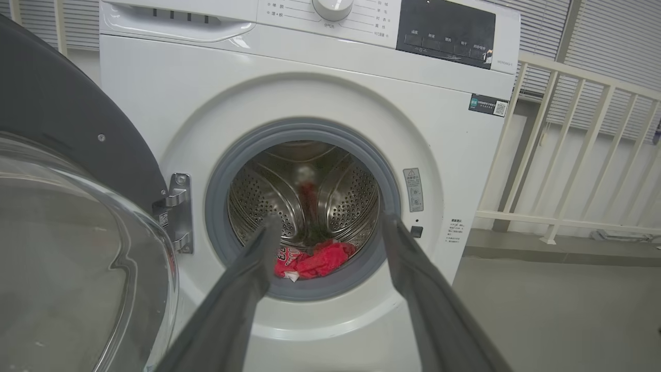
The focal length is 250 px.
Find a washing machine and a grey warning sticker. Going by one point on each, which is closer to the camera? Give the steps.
Washing machine: pixel (144, 93), depth ≈ 33.5 cm
Grey warning sticker: pixel (414, 189), depth ≈ 44.3 cm
Depths: 33.5 < 44.3
Answer: washing machine
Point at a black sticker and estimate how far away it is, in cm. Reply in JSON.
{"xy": [485, 105], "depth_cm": 38.9}
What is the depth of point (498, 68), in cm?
37.3
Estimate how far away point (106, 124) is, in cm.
24.7
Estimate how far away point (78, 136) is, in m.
0.225
